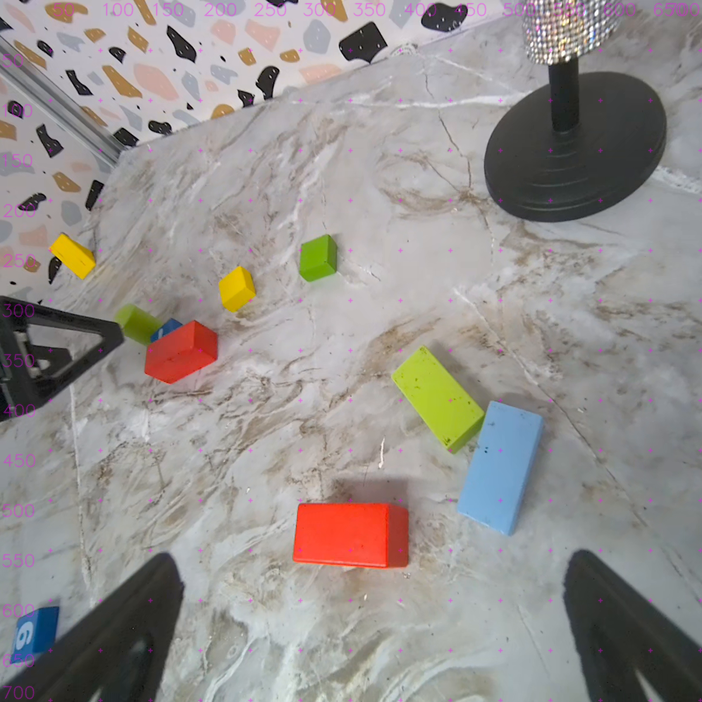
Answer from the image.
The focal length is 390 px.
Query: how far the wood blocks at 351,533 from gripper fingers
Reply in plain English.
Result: Straight-line range from the fingertips to the wood blocks at 351,533: 0.128 m.
